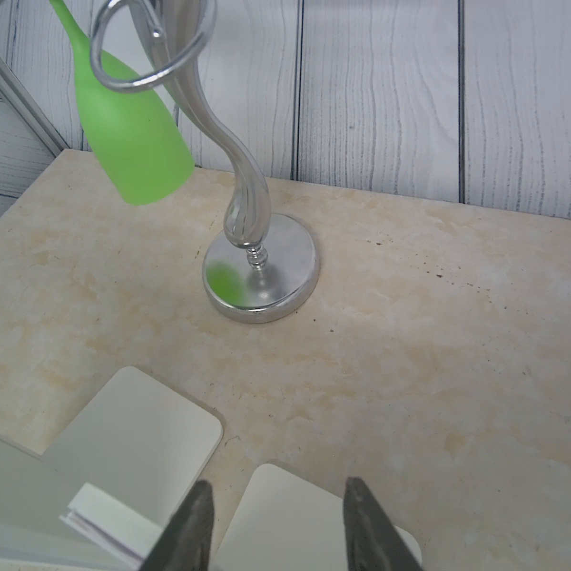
[request] Left of the end effector or right of it, where's the chrome stand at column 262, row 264? Tell me briefly.
[reply] Should be left.
[request] Is the chrome stand still farther away than 30 inches along the line the tool tip is pointing? Answer yes or no.
[reply] No
